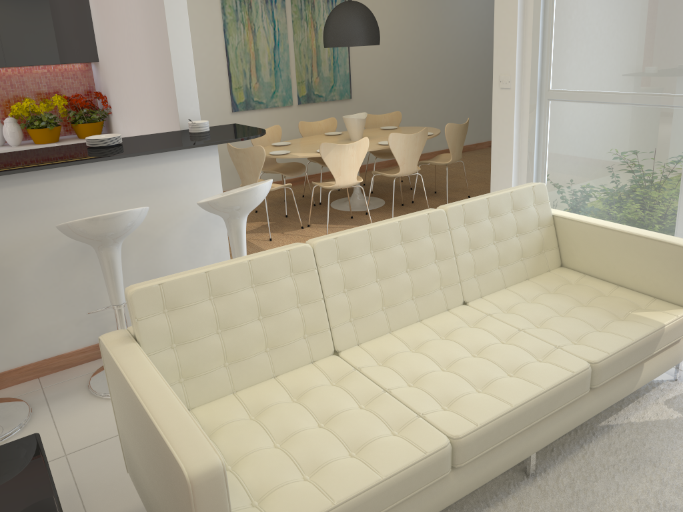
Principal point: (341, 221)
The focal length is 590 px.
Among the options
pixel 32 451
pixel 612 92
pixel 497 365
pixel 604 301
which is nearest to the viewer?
pixel 32 451

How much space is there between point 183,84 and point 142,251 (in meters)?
1.27

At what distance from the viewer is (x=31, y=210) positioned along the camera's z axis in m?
3.18

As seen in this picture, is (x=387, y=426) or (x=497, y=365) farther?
(x=497, y=365)

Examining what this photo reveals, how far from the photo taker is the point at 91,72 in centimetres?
606

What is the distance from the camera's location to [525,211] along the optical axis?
3261mm

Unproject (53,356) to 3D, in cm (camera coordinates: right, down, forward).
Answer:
(-166, 78, 341)

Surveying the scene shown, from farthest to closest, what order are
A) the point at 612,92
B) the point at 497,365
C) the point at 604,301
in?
the point at 612,92 > the point at 604,301 > the point at 497,365

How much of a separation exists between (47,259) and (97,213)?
366 millimetres

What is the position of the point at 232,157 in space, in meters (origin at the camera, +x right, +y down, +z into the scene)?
(-1.04, -0.60, 5.62)

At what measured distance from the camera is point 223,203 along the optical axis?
10.6 feet

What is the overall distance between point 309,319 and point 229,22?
16.8 feet

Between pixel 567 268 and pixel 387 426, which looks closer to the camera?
pixel 387 426

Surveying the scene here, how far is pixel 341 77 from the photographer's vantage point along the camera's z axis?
25.4 feet

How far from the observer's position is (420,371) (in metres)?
2.42

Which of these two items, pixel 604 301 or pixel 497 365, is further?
pixel 604 301

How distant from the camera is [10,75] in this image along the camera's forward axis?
223 inches

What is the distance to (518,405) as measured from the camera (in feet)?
7.12

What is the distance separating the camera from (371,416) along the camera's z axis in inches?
84.5

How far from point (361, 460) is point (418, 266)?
3.67ft

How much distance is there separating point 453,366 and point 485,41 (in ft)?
25.0

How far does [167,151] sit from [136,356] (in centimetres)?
166

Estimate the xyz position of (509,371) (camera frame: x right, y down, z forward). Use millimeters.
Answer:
(686, 613, 2415)
